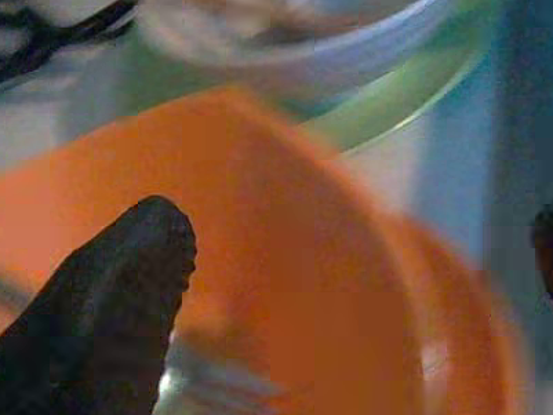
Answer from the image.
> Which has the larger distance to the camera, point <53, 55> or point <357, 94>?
My answer is point <53, 55>.
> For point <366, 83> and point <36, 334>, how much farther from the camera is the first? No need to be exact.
Something like 17 cm.
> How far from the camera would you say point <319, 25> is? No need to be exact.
28 cm from the camera.
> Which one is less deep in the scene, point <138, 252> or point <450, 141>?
point <138, 252>
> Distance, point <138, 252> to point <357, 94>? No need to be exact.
Estimated: 19 cm.
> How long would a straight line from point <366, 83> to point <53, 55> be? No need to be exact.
My estimate is 27 cm.
